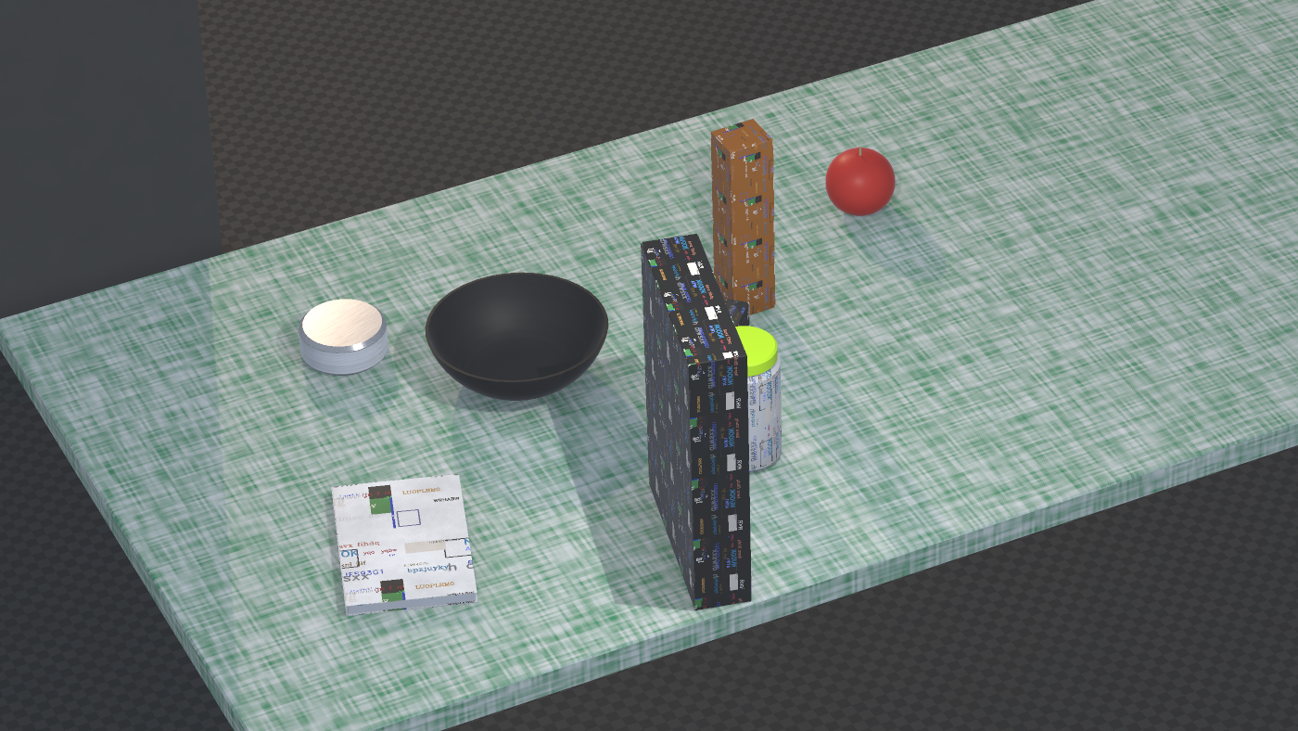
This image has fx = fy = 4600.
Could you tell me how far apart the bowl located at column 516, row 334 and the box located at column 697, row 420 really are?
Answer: 0.49 m
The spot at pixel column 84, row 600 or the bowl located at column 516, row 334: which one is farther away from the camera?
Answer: the spot at pixel column 84, row 600
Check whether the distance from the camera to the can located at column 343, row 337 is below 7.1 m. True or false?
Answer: true
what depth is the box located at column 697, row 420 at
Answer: 4.02 m
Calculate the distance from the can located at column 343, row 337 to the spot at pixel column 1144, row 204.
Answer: 0.83 m
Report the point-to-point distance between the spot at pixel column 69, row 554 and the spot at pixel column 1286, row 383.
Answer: 1.64 m
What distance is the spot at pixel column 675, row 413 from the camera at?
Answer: 4.08 m
